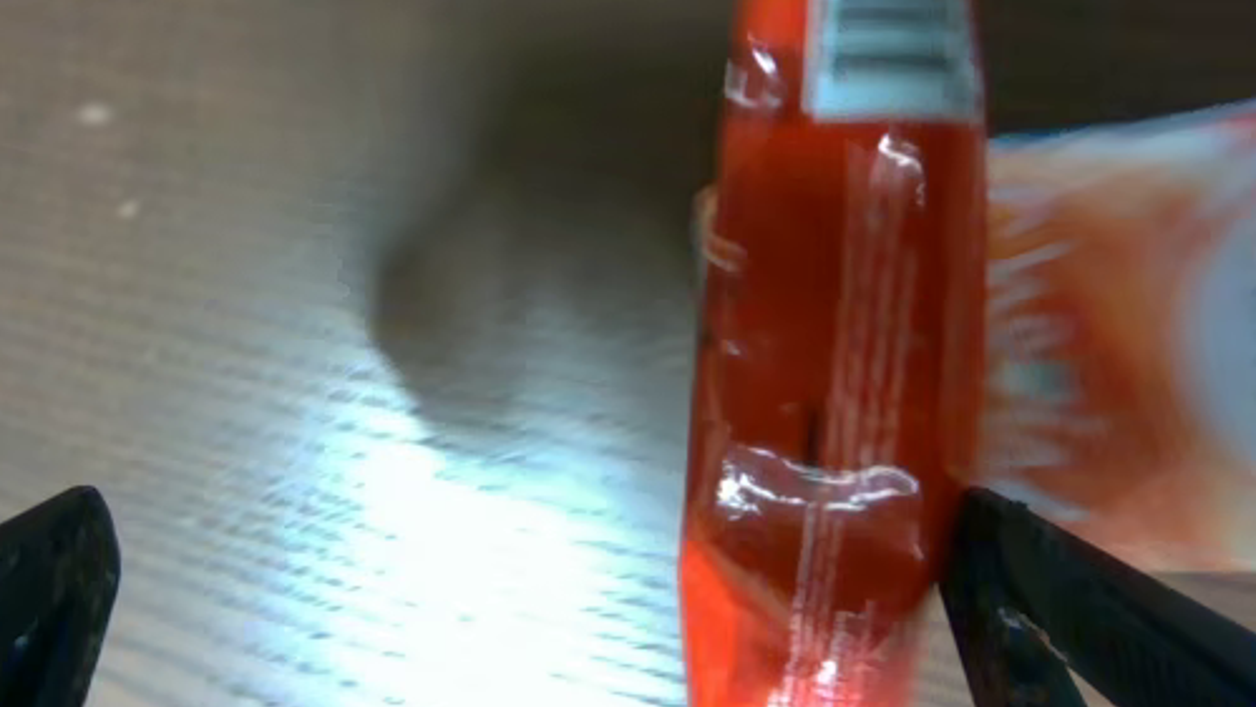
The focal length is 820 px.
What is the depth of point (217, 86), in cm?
14.1
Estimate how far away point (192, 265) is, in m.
0.14
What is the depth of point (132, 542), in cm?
15.3
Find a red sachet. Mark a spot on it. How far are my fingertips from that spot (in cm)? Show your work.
Where the fingertips would meet: at (516, 565), depth ~ 9.5 cm
Red sachet: at (841, 343), depth ~ 8.4 cm
Forward = object depth - fingertip depth = 8.4 - 9.5 = -1.1 cm
Right of the fingertips ~ 3.4 cm
Down from the fingertips ~ -2.7 cm
Distance = sqrt(forward**2 + right**2 + down**2) = sqrt((-1.1)**2 + 3.4**2 + (-2.7)**2) = 4.5 cm
